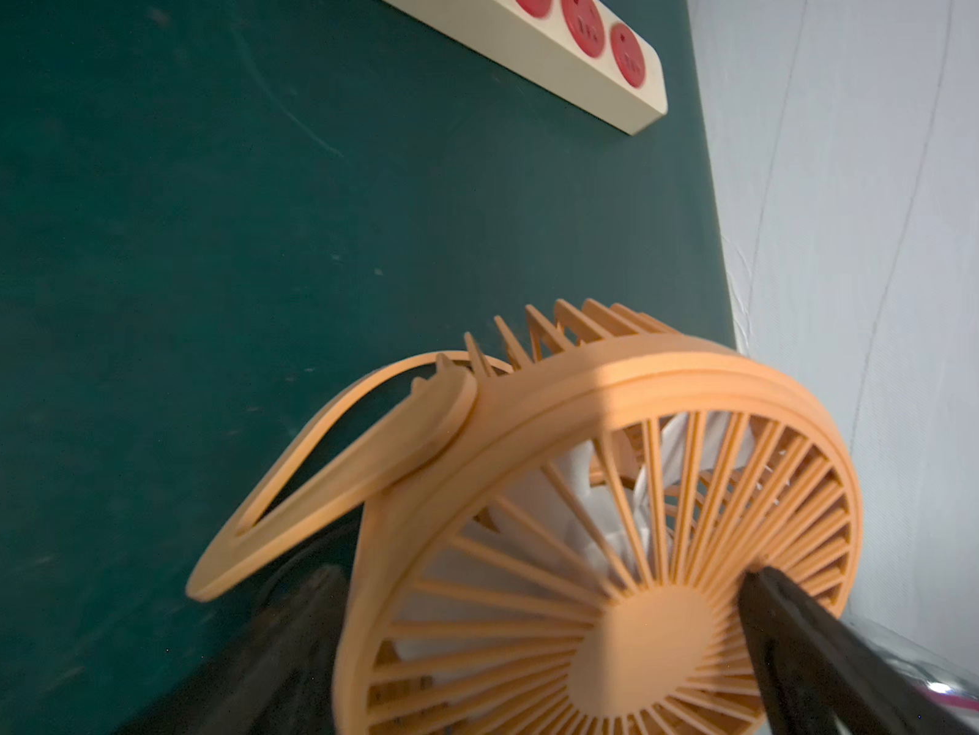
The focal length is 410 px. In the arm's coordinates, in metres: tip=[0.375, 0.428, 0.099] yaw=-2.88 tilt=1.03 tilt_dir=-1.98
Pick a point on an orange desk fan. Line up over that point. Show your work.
Orange desk fan: at (539, 610)
Where the gripper would land: (539, 594)
Offset right in the picture ≈ -0.011 m
Offset up in the picture ≈ 0.001 m
Picture right, in the arm's axes = (cos(yaw), sin(yaw)) = (cos(-2.88), sin(-2.88)) = (-0.966, -0.259)
Picture up, in the arm's axes = (-sin(yaw), cos(yaw)) = (0.259, -0.966)
Move = offset right × picture right + offset up × picture up = -0.011 × (-0.966, -0.259) + 0.001 × (0.259, -0.966) = (0.011, 0.002) m
Goal = tip + move = (0.375, 0.428) + (0.011, 0.002) = (0.386, 0.430) m
Distance to move = √(0.011² + 0.002²) = 0.011 m
Lined up before the move (within 0.02 m)? 0.011 < 0.02, so yes
